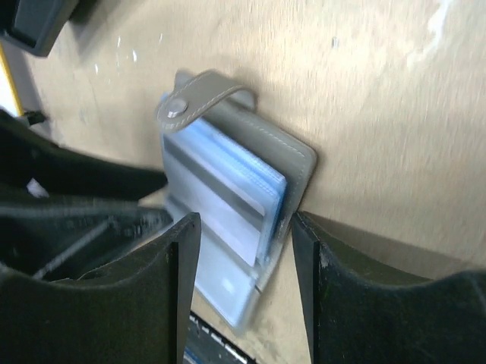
The snap strap located at (197, 102) won't move. To reach it, does the card holder located at (250, 174) go up or down in the image?
a. up b. down

a. up

Which direction should the gripper move sideways to give the snap strap located at (197, 102) a wide berth?
a. left b. right

b. right

Picture the gripper moving 2 inches forward the way it points: would its fingertips end up short of the snap strap located at (197, 102)?
a. Yes b. No

b. No

